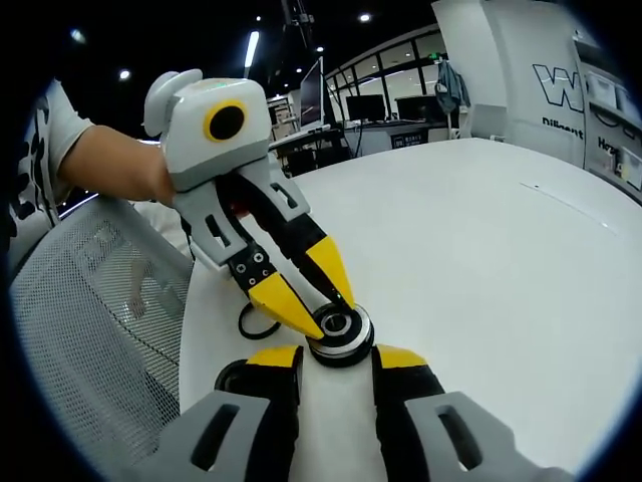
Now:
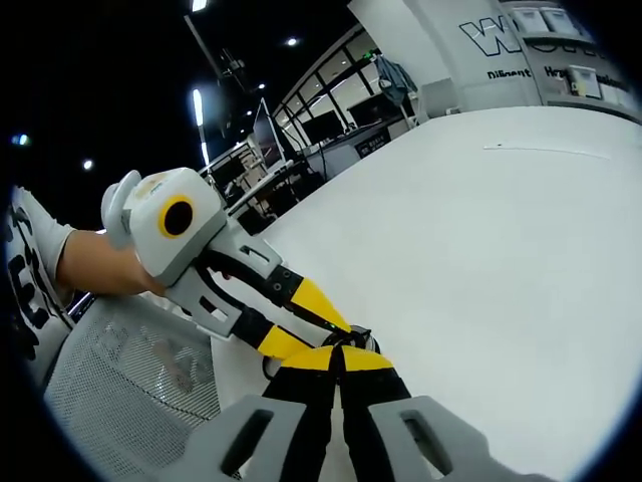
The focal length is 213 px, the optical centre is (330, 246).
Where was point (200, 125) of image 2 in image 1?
[247, 66]
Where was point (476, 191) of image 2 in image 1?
[505, 217]
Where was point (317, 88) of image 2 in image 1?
[373, 69]
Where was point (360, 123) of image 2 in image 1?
[403, 116]
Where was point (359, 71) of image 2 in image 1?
[420, 68]
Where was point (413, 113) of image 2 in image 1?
[458, 126]
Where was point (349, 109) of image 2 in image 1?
[397, 100]
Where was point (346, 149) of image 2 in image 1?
[382, 135]
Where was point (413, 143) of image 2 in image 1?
[455, 151]
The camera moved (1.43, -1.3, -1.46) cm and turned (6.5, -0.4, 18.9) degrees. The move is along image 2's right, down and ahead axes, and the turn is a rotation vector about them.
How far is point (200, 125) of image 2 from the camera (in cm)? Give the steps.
In image 1: (247, 66)
Lens distortion: too large to triangulate
Depth ≈ 270.8 cm
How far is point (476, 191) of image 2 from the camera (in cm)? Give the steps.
In image 1: (505, 217)
Lens distortion: too large to triangulate
Depth ≈ 22.0 cm
